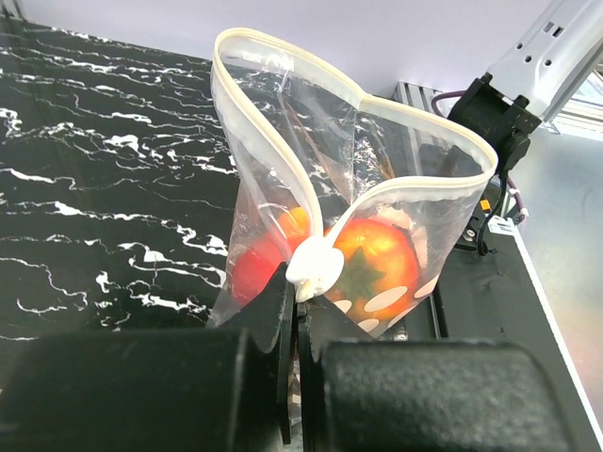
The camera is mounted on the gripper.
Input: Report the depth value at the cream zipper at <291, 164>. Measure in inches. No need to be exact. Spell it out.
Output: Five inches.
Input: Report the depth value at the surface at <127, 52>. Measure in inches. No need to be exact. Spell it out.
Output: Twenty-four inches.
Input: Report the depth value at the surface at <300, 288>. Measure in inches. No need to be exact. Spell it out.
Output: Four inches.
